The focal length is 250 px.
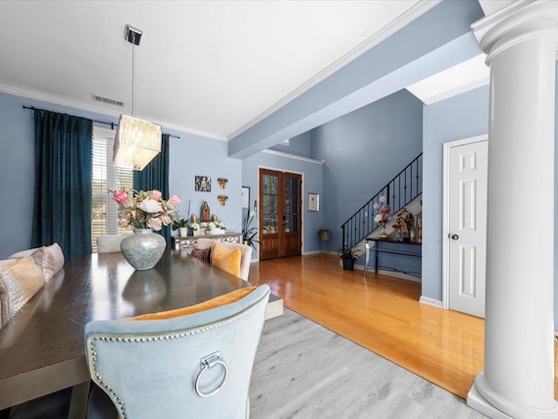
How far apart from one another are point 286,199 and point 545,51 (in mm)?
5442

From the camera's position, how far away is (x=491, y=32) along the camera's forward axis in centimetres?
146

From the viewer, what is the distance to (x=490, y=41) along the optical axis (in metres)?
1.49

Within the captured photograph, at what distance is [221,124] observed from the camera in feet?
13.8

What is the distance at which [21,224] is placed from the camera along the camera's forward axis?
3.16m

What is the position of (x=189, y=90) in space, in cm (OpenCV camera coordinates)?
(-112, -149, 310)

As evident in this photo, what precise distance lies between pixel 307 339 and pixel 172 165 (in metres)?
3.50

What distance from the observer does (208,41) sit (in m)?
2.21

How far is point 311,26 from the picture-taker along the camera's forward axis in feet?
6.59

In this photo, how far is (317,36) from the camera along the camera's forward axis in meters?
2.12

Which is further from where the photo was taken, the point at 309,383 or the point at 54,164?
the point at 54,164

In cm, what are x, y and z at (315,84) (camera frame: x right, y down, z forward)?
(40, -140, 279)

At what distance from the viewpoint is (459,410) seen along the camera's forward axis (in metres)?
1.45

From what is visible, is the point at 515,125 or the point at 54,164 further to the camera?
the point at 54,164

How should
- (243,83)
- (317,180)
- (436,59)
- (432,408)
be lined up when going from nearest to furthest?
(432,408) < (436,59) < (243,83) < (317,180)

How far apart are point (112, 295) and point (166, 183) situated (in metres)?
3.18

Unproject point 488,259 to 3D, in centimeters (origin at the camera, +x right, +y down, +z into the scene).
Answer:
(124, 30, 146)

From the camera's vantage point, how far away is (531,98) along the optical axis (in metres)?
1.33

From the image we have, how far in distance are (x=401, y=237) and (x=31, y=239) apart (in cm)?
548

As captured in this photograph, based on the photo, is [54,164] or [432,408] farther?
[54,164]

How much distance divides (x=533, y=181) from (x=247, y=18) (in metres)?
2.19

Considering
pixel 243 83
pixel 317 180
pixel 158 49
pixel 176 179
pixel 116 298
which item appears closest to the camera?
pixel 116 298

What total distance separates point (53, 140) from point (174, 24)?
8.41 feet
